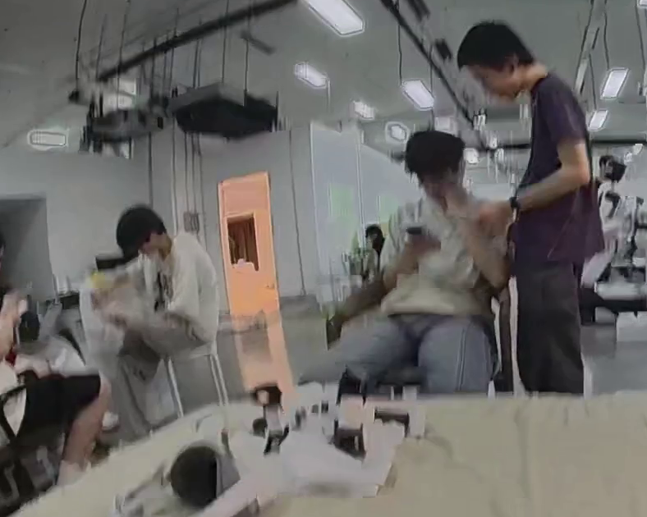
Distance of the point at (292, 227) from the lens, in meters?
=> 7.525 m
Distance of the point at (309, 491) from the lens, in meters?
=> 0.662 m
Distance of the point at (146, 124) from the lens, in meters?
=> 7.391 m
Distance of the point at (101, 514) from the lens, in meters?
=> 0.679 m
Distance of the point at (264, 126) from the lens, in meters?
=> 7.560 m
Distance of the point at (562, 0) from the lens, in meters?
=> 5.761 m
